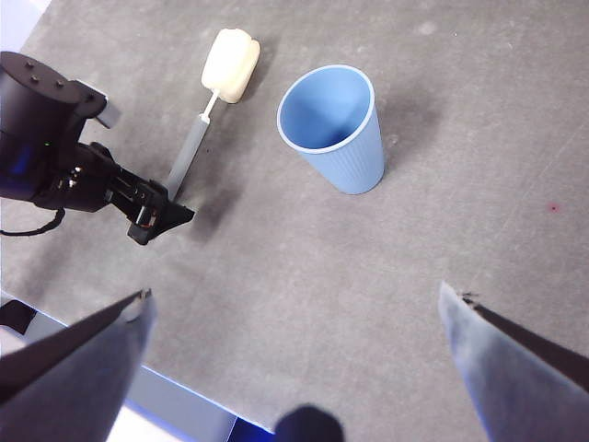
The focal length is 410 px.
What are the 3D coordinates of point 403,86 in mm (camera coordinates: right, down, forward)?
(107, -141, 440)

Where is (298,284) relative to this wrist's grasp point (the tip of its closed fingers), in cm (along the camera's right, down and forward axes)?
(-0.3, 3.7, 26.8)

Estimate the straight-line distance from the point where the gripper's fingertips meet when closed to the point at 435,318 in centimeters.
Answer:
24.5

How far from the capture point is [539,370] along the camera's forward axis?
0.074m

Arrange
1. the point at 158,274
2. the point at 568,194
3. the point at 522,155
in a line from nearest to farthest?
the point at 568,194
the point at 522,155
the point at 158,274

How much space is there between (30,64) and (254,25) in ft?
1.054

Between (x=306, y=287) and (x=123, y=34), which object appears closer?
(x=306, y=287)

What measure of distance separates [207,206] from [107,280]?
0.149m

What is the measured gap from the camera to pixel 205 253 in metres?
0.456

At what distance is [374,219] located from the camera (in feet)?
1.303

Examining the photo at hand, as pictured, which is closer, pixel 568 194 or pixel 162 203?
pixel 568 194

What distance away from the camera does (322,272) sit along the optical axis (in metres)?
0.397

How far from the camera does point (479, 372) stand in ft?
0.315

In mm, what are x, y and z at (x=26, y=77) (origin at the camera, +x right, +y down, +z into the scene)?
(-201, -103, 302)

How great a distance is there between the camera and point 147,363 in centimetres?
43.1

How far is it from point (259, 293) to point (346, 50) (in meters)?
0.297

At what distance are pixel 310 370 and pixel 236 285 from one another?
116 millimetres

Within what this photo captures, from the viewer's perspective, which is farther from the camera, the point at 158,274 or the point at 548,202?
the point at 158,274

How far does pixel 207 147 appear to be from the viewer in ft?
1.679

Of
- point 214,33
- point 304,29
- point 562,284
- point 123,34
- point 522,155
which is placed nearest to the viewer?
point 562,284

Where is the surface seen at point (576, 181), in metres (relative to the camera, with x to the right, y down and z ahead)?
(0.226, -0.031, 0.342)

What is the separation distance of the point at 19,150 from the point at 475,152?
1.242 feet

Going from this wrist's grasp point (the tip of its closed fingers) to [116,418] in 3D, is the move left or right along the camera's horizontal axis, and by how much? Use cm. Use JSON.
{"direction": "left", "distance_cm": 2.3}

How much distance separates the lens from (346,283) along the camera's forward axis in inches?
15.13

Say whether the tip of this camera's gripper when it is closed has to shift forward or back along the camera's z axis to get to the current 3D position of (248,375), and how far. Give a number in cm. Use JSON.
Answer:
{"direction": "back", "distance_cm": 5.3}

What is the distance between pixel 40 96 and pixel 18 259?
1.158 feet

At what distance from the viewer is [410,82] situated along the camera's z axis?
43.7 centimetres
